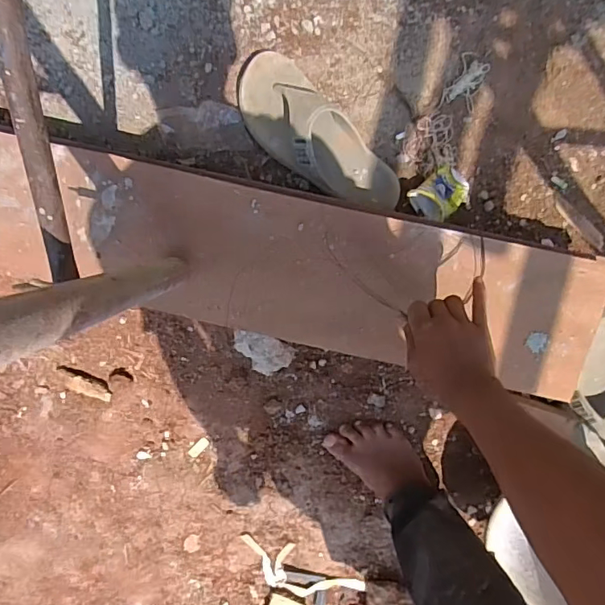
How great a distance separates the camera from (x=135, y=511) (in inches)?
34.58

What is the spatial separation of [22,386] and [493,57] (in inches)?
36.78

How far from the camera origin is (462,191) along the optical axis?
0.770 metres

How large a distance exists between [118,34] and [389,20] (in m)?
0.416

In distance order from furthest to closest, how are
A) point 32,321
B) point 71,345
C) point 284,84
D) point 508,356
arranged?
point 71,345 → point 284,84 → point 508,356 → point 32,321

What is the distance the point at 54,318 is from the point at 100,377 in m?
0.541

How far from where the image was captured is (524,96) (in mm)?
755

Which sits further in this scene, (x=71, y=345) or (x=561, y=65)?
(x=71, y=345)

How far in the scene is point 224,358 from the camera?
0.828 metres

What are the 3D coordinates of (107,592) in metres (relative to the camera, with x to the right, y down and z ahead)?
(-0.353, 0.524, 0.890)

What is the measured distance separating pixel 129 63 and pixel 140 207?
0.260 m

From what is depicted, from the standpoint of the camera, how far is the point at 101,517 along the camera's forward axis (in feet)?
2.856

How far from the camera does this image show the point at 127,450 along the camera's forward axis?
86.9cm

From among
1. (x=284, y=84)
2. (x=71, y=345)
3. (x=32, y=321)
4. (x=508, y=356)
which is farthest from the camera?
(x=71, y=345)

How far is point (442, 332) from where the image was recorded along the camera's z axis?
1.757ft

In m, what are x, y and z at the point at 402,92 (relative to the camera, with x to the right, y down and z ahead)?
(0.154, -0.323, 0.759)

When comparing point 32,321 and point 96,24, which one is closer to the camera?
point 32,321

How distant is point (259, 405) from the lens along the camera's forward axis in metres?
0.840

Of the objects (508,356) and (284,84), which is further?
(284,84)

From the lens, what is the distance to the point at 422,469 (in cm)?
83.6

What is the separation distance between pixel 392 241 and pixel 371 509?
501 millimetres

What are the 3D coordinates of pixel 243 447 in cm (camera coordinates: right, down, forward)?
(-10.4, 25.5, 86.5)

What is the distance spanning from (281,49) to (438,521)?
2.370ft
